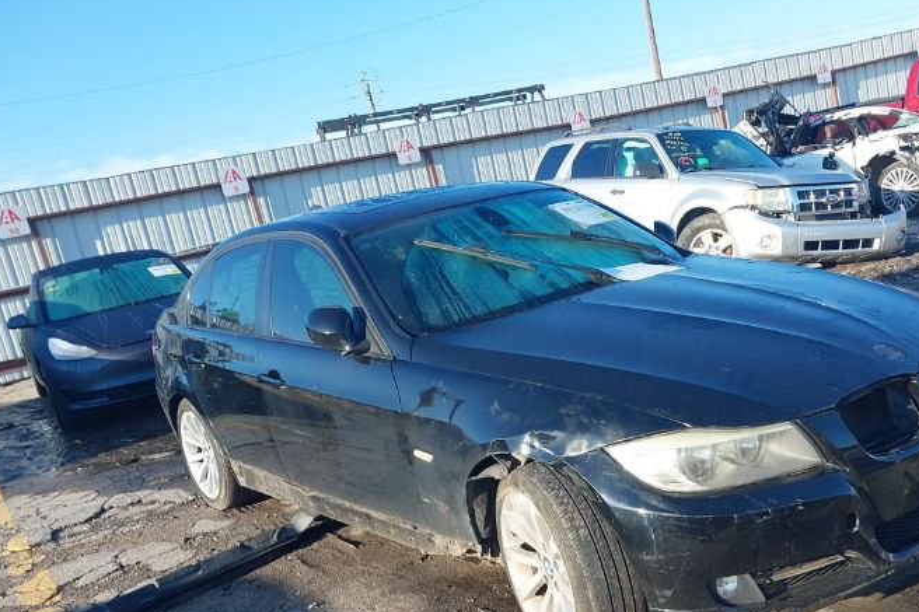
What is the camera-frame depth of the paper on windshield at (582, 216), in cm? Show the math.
Edges: (548, 206), (615, 216)
True span across the view ≈ 33.6 cm
Span in the image = √((615 − 548)² + (216 − 206)²) = 68 px
Focal length ≈ 1000 px
Depth = focal length × true span / span in the image = 1000 × 33.6 / 68 = 494.1 cm
